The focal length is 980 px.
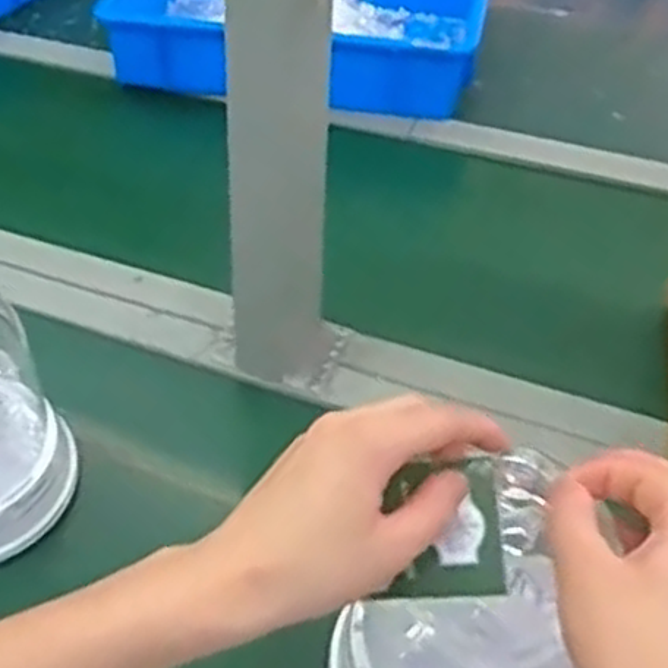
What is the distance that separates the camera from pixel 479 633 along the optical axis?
593mm

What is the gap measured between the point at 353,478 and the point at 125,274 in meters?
0.490

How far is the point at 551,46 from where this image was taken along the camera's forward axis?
3.954 ft

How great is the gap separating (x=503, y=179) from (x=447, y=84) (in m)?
0.151

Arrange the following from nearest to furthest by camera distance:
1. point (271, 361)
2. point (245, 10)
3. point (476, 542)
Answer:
point (476, 542), point (245, 10), point (271, 361)

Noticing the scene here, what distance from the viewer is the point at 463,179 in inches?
44.68

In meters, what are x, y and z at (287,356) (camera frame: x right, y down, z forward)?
(-0.037, 0.017, 0.768)

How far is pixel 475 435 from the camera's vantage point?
46.7cm

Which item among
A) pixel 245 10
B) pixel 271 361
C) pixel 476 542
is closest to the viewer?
pixel 476 542

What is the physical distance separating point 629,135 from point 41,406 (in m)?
0.705

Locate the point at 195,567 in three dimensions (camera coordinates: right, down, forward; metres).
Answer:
(-0.059, 0.099, 0.417)

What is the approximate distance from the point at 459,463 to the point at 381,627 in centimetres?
15.0

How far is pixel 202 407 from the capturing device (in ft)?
2.658

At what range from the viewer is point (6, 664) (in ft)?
1.249

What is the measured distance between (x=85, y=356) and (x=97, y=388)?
2.8 centimetres

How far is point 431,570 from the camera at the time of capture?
46.9 cm

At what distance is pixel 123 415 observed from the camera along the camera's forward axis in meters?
0.794

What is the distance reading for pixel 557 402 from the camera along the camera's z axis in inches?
30.59

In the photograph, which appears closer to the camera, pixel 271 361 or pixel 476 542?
pixel 476 542

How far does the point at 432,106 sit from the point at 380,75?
7.1cm

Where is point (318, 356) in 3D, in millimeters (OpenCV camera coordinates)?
(-14, 17, 783)

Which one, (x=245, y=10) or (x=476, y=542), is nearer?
(x=476, y=542)
